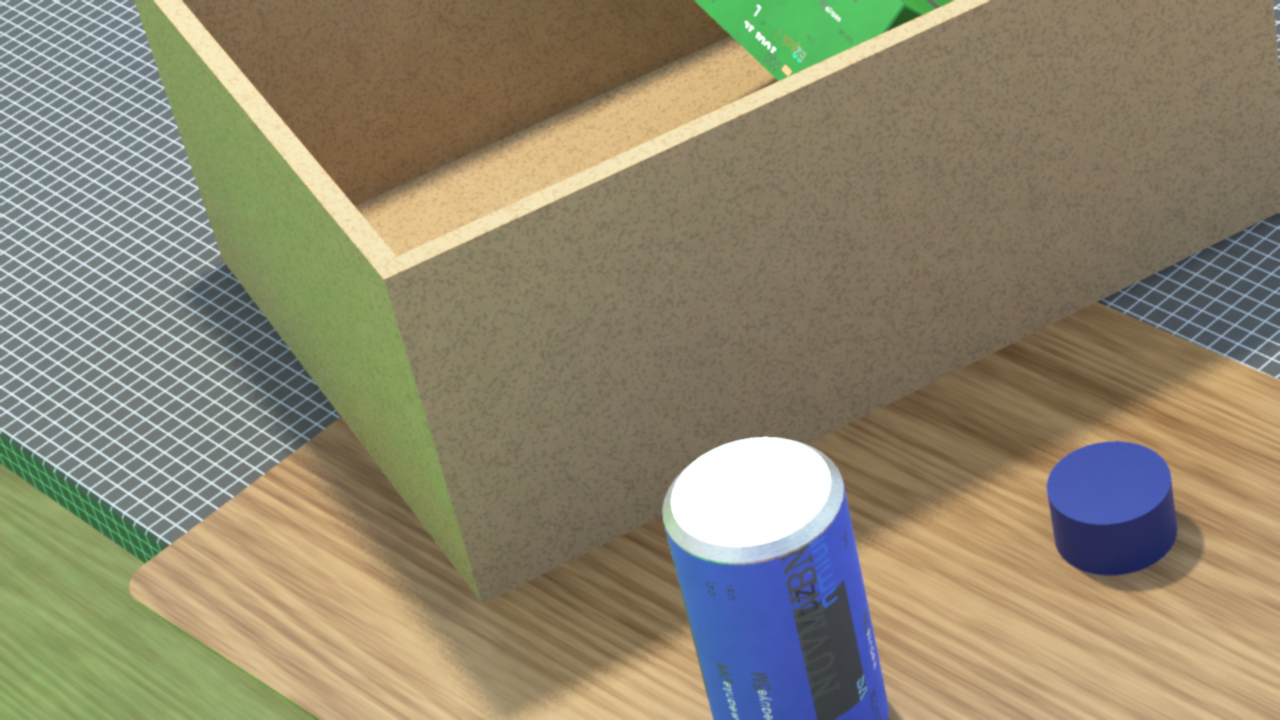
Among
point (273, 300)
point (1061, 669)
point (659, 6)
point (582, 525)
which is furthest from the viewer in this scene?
point (659, 6)

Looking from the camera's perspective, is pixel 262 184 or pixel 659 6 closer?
pixel 262 184

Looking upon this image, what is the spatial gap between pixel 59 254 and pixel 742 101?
1.490 ft

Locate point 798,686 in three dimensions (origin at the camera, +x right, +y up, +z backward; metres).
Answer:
(0.058, -0.119, -1.204)

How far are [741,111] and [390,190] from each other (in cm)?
34.0

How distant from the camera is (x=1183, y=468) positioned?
1.33 m

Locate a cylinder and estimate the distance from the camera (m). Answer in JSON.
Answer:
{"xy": [1112, 508], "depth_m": 1.285}

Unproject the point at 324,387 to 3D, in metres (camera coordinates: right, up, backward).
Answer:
(-0.140, -0.012, -1.472)

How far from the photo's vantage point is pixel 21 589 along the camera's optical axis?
8.125ft

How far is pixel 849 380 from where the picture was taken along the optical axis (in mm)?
1384

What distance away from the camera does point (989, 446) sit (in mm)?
1368

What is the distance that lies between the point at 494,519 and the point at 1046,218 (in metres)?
0.27

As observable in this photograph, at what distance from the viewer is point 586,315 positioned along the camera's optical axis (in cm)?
130.2

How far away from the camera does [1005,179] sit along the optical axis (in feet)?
4.49

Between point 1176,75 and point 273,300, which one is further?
point 273,300

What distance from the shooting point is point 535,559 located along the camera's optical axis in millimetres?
1354

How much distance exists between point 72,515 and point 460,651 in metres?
1.25

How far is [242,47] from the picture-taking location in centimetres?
151.2
